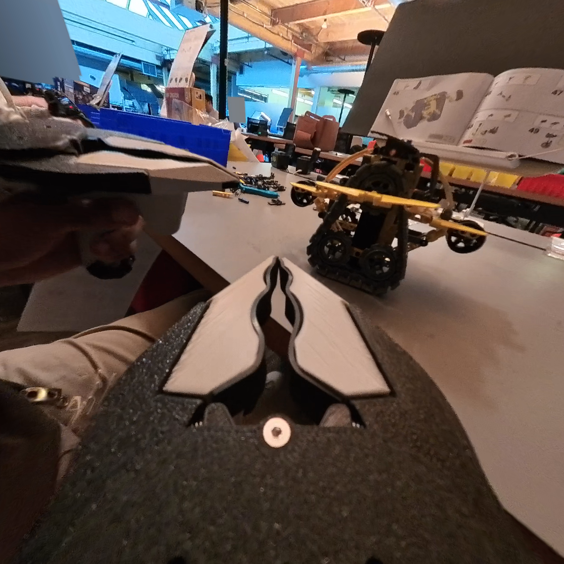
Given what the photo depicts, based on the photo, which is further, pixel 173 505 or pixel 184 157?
pixel 184 157

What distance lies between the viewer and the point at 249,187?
1.780 feet

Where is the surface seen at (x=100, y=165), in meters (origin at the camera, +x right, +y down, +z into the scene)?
(-0.111, -0.072, 0.145)

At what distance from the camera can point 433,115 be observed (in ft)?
1.555

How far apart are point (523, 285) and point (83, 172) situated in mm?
464

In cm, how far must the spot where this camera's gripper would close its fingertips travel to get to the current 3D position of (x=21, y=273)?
19.0

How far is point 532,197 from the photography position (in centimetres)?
128.1

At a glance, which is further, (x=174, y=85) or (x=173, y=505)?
(x=174, y=85)

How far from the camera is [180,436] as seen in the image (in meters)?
0.051

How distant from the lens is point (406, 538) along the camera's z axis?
0.039m

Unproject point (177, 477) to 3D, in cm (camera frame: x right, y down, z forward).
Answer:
(-2.0, 3.7, 4.5)

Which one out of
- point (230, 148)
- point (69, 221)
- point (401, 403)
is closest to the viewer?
point (401, 403)

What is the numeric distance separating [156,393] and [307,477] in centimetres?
4.4

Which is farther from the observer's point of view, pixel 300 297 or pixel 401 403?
pixel 300 297

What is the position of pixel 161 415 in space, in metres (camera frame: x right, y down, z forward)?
(-0.030, 0.033, 0.059)

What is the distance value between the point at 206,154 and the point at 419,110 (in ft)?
1.732

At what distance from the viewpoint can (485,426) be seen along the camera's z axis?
0.131m

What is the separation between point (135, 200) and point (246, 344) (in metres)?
0.157

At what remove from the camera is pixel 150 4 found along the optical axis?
461.7cm

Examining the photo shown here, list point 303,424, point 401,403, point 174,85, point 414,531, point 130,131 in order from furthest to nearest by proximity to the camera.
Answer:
point 174,85 > point 130,131 > point 303,424 > point 401,403 > point 414,531

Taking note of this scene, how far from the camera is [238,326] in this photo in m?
0.085

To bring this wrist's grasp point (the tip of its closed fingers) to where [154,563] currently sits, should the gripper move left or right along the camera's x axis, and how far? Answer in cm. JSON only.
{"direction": "left", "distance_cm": 2.0}

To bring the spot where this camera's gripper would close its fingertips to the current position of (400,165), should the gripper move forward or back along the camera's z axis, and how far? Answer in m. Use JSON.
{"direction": "forward", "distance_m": 0.044}

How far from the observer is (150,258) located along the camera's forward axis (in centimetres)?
82.8

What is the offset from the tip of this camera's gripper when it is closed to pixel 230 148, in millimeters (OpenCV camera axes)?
(-205, -517, 792)

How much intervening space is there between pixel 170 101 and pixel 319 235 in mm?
1264

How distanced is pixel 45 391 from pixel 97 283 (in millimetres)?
778
